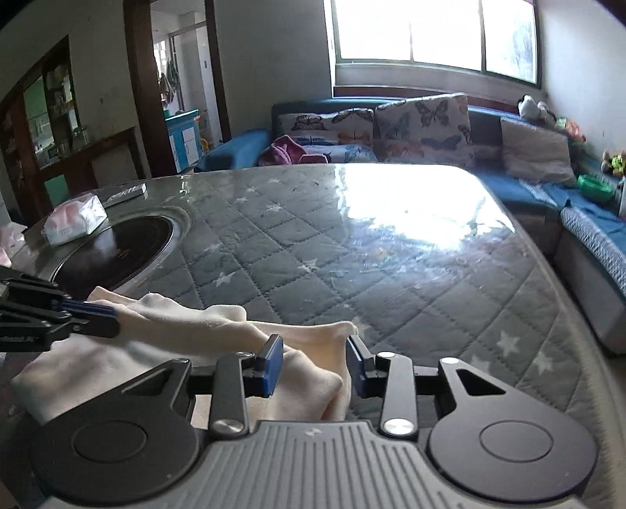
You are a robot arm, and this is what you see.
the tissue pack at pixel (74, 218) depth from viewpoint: 40.4 centimetres
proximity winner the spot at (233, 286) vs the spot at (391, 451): the spot at (391, 451)
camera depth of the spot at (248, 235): 36.3 centimetres
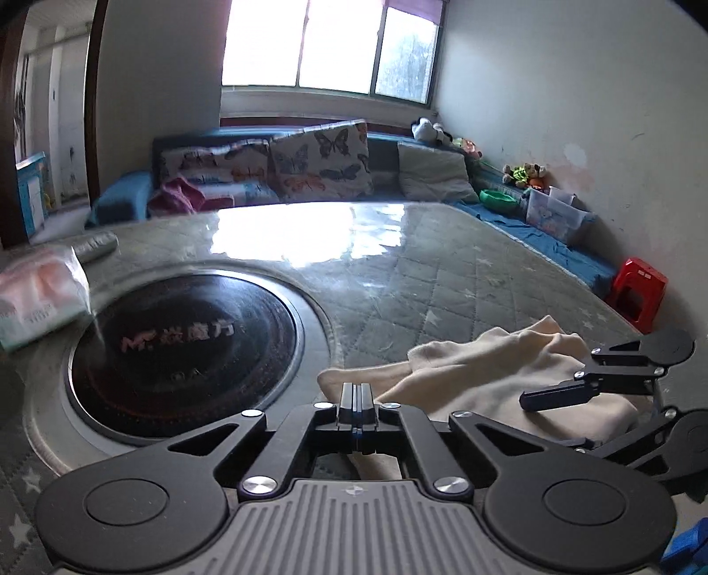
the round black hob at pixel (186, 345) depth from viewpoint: 26.5 centimetres
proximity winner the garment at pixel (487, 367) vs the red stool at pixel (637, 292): the garment
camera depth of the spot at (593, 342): 34.9 centimetres
